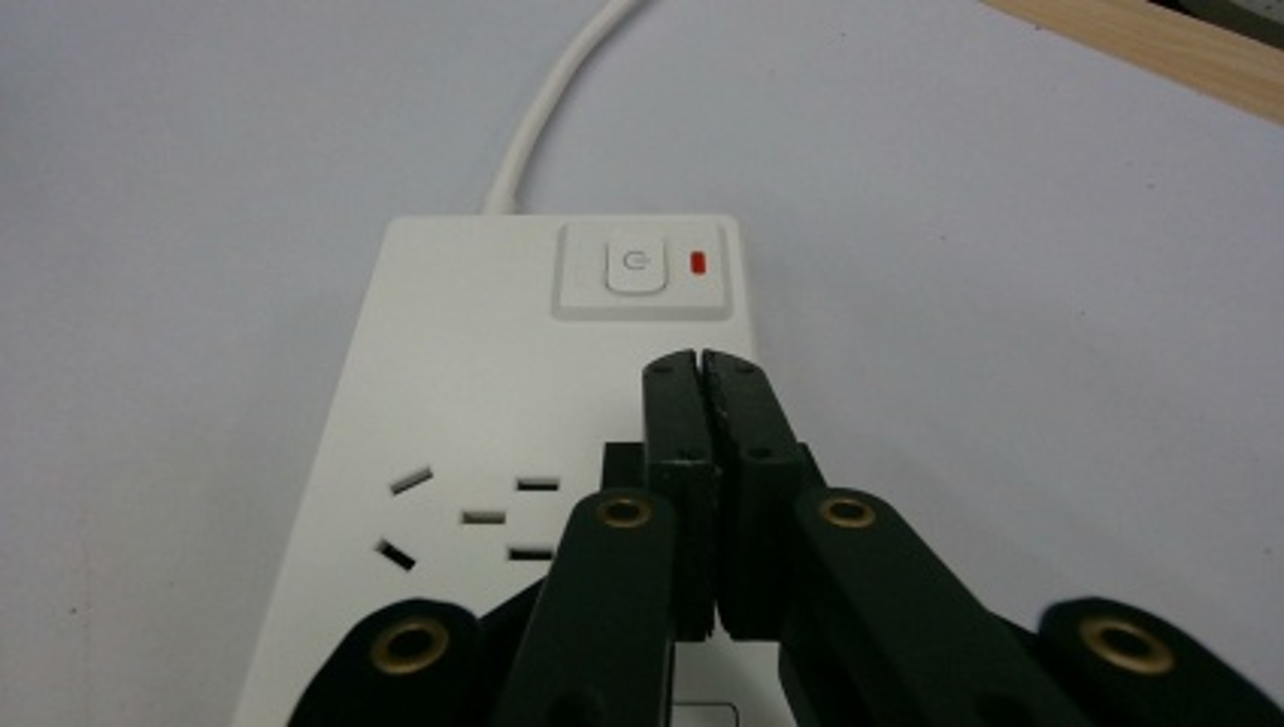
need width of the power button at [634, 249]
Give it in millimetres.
roughly 13 millimetres

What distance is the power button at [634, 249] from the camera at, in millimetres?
roughly 147 millimetres

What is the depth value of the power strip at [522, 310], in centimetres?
roughly 14.1 centimetres

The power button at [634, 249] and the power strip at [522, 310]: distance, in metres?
roughly 0.028 metres

